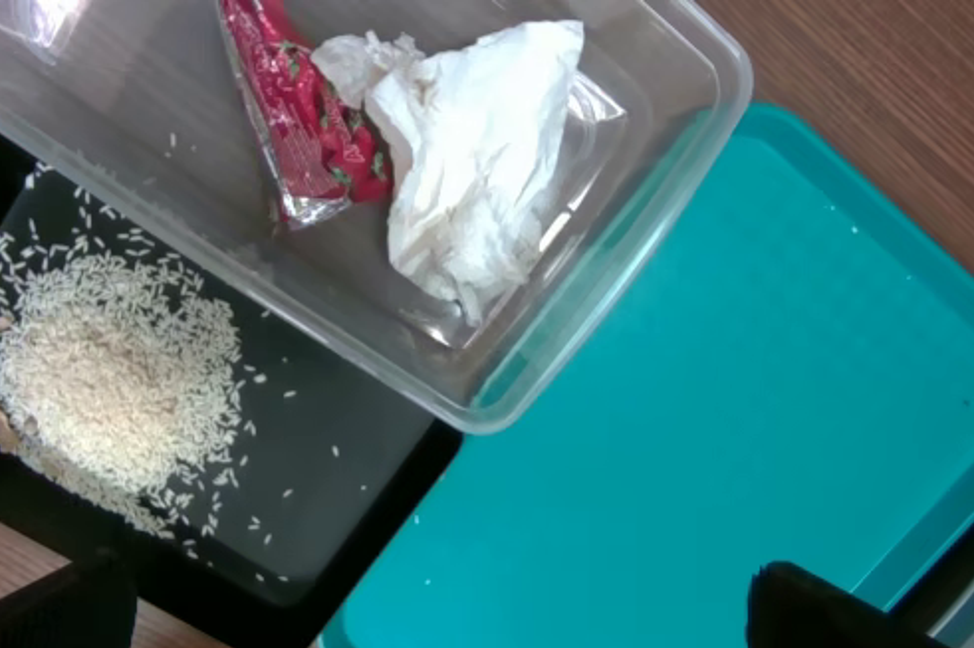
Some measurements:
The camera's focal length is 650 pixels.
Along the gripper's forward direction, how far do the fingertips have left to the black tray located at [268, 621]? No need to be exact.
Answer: 21 centimetres
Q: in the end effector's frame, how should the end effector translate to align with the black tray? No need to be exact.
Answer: left 11 centimetres, down 24 centimetres
